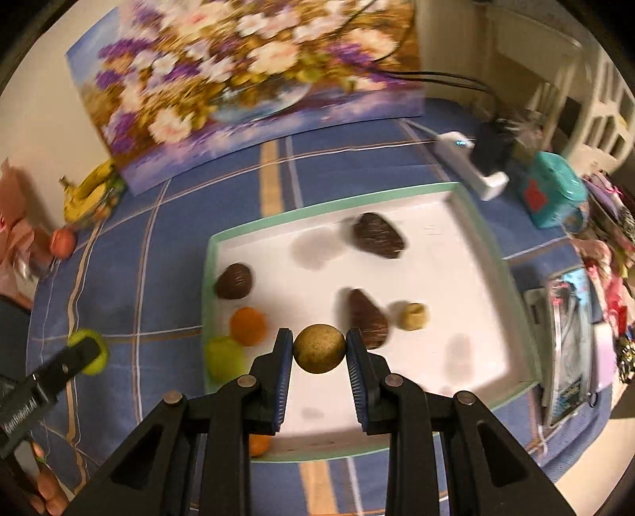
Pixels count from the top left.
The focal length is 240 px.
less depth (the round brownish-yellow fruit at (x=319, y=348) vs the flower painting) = The round brownish-yellow fruit.
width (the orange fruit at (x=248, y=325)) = 34 millimetres.
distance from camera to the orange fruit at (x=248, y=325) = 199 millimetres.
